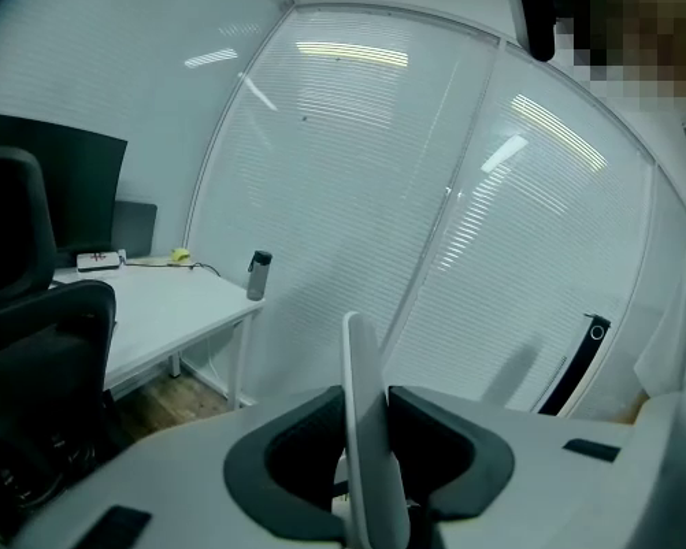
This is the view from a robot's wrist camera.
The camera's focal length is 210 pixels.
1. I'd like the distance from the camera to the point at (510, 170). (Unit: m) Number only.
0.631
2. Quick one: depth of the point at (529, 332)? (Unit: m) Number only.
0.677
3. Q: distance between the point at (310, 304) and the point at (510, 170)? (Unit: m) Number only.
1.016
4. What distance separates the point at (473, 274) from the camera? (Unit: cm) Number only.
72.1
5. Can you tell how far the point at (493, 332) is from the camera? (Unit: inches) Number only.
28.3
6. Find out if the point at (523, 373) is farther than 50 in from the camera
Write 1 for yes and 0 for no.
0
